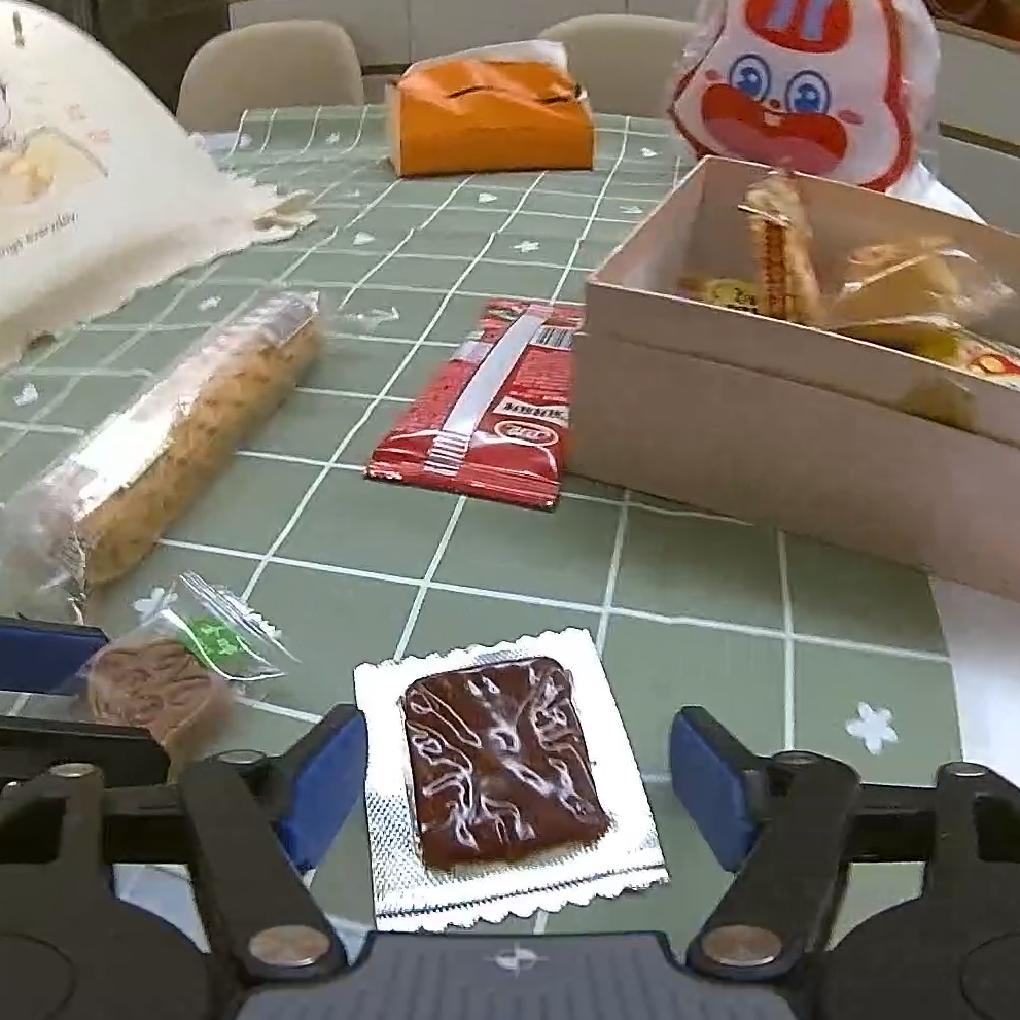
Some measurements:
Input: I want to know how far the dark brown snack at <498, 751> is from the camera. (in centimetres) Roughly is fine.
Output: 17cm.
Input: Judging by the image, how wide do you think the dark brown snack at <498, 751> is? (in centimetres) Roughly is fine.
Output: 4cm.
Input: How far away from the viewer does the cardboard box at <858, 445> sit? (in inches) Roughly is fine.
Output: 8in.
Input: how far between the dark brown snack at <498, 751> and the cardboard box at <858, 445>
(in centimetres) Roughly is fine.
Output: 13cm.
